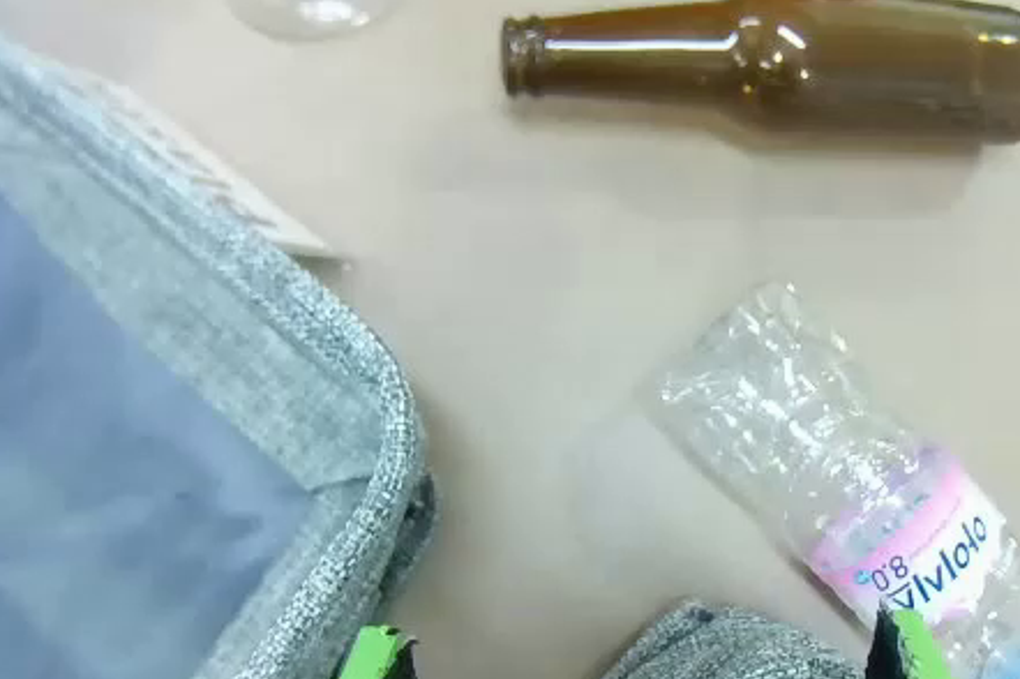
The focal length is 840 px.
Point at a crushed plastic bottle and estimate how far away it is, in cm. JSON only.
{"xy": [871, 493], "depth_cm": 23.3}
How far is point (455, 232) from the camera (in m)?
0.269
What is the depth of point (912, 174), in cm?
29.7
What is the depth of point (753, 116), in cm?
26.4
